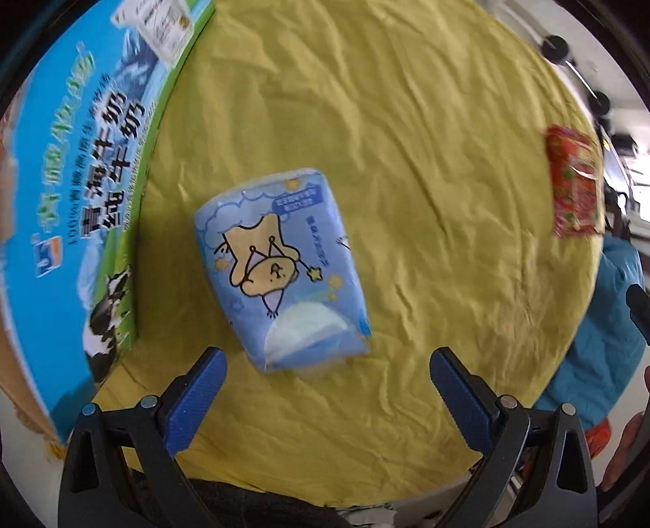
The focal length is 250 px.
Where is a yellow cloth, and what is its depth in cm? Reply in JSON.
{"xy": [423, 109], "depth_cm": 11.6}
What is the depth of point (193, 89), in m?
0.09
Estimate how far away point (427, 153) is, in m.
0.12
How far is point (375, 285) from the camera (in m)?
0.14
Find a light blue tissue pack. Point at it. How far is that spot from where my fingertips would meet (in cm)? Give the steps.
Where the fingertips would meet: pixel (328, 340), depth ≈ 13.1 cm
Light blue tissue pack: pixel (274, 246), depth ≈ 10.3 cm
Ahead = object depth − fingertip depth = 10.3 − 13.1 = -2.8 cm
Right of the fingertips ≈ -2.3 cm
Down from the fingertips ≈ -4.7 cm
Straight-line distance = √(ahead² + right² + down²) = √((-2.8)² + (-2.3)² + (-4.7)²) = 5.9 cm
